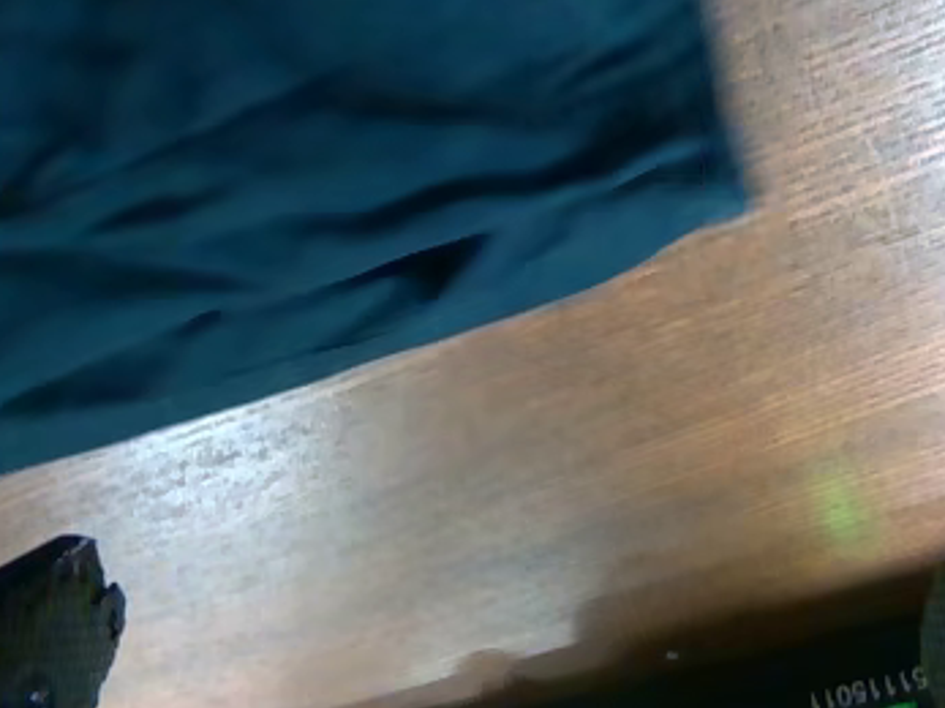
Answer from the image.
Q: How much up or down, in tool terms, separates the jaws' aim from the cloth seen at (x=183, y=85)?
A. 31 mm down
B. 31 mm up
A: B
Q: The cloth seen at (x=183, y=85) - right of the hand or not?
A. No
B. Yes
A: A
Q: Tell me the distance from the viewpoint to the cloth seen at (x=183, y=85).
A. 99 mm
B. 171 mm
A: B
